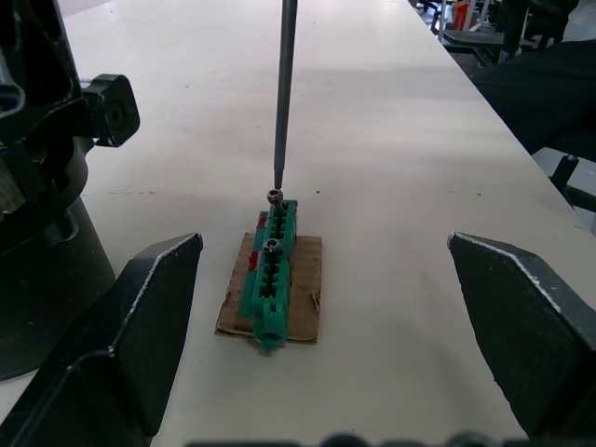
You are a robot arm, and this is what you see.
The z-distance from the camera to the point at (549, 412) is 6.3 cm.
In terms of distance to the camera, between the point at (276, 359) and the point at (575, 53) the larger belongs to the point at (575, 53).
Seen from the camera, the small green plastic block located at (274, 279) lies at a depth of 10.0 cm.
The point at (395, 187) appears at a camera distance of 16.1 cm.
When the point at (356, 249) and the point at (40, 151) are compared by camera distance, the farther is the point at (356, 249).
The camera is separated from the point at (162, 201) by 15.2 cm.
